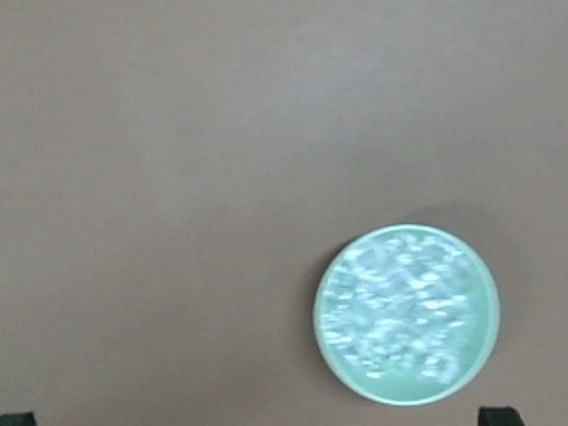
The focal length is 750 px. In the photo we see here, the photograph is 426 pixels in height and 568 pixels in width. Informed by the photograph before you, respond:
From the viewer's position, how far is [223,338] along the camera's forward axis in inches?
23.69

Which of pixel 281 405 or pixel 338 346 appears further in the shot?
pixel 281 405

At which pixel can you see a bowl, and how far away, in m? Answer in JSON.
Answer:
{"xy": [407, 315], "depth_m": 0.564}

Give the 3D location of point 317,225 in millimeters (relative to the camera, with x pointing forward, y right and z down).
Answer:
(597, 27, 9)

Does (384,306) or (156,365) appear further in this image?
(156,365)

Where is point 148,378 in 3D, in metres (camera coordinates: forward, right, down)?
(0.603, -0.106, 0.130)

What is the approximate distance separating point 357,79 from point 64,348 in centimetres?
31.5

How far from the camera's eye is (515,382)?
61.0 cm

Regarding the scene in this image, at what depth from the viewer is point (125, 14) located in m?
0.580

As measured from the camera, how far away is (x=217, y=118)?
0.588 m

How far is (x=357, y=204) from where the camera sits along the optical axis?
0.596 metres

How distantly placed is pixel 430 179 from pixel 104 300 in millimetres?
276

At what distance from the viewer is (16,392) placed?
1.971 ft

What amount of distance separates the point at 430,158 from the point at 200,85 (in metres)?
0.193

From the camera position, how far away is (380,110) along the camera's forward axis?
23.26 inches

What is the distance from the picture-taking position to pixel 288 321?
60.2 cm

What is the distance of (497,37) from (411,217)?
16.3 centimetres
